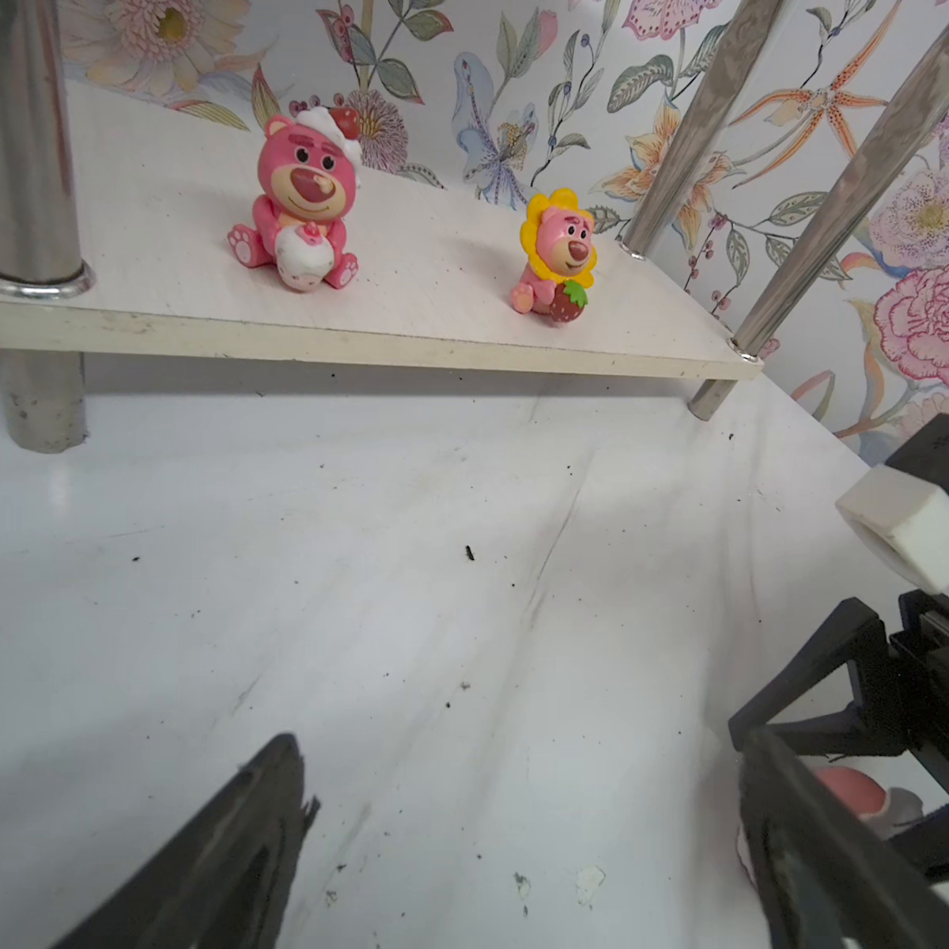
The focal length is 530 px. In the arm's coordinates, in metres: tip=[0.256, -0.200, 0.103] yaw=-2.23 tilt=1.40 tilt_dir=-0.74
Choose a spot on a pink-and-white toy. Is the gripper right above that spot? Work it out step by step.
Pink-and-white toy: pixel (313, 153)
Spot straight below the gripper: (375, 928)
Error right in the picture ≈ -0.096 m
Error up in the picture ≈ 0.188 m
Picture right, in the arm's axes = (cos(yaw), sin(yaw)) = (cos(-2.23), sin(-2.23)) = (-0.612, -0.790)
Picture up, in the arm's axes = (-sin(yaw), cos(yaw)) = (0.790, -0.612)
Move = error right × picture right + error up × picture up = -0.096 × (-0.612, -0.790) + 0.188 × (0.790, -0.612) = (0.207, -0.039) m
New position = tip + move = (0.256, -0.200) + (0.207, -0.039) = (0.463, -0.239) m
Distance to move = √(0.207² + (-0.039)²) = 0.211 m
Lined up (within 0.02 m)? 0.211 ≥ 0.02, so no
